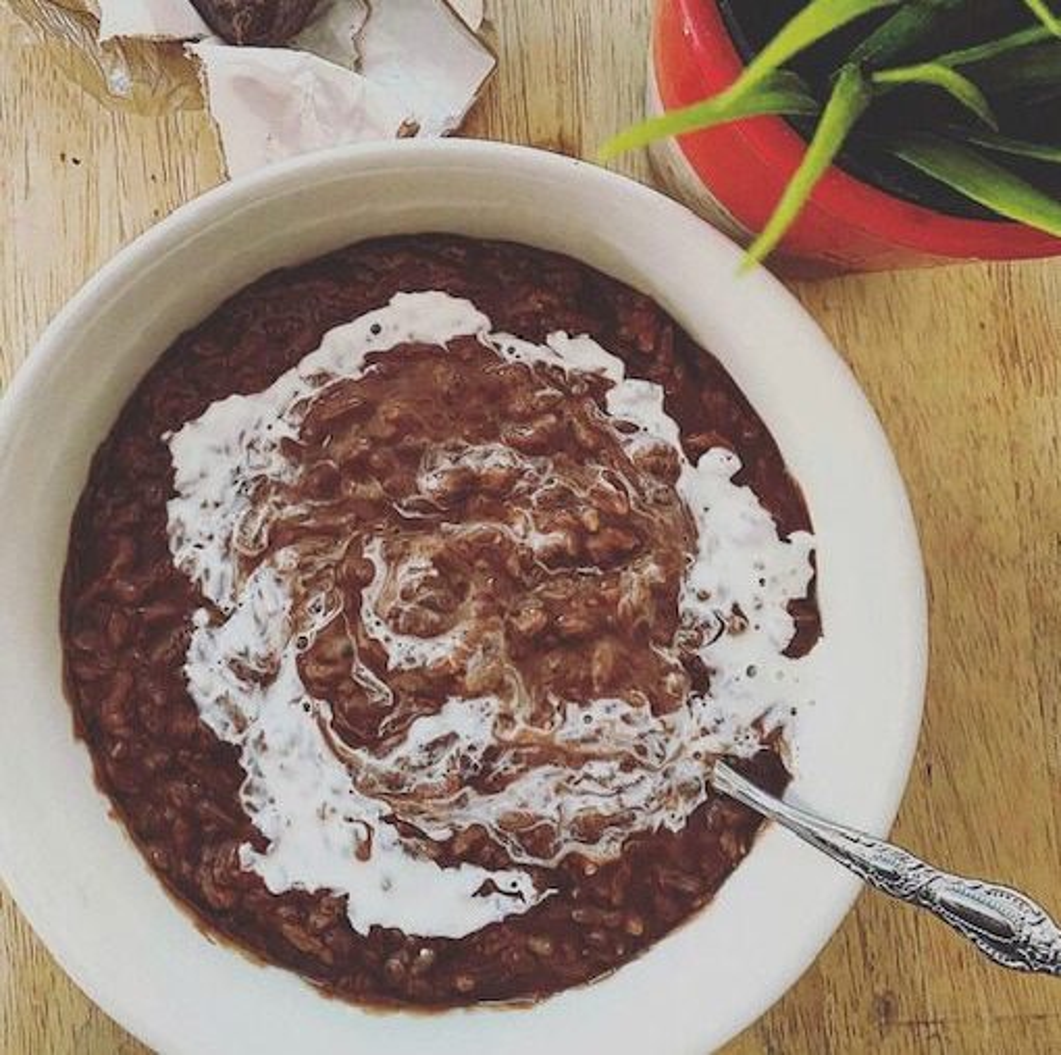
> How far into the scene is the green leaf at (720, 113), counting from the camera? Measure in cm.
46.0
> distance from camera to the evaporated milk swirl at (469, 610)? Measure in cm.
54.6
> Give me the range from the camera to the white paper scrap at (290, 105). Measure in cm.
58.1
> How far back from the lens is point (217, 11)? Measure in cm.
57.7
> What's the range from the camera to point (392, 300)? Measure in cm.
55.6
> Range to point (627, 271)? Measure in cm.
55.5
> Guess how far point (415, 288) is from the lens. Measure in cm.
55.8
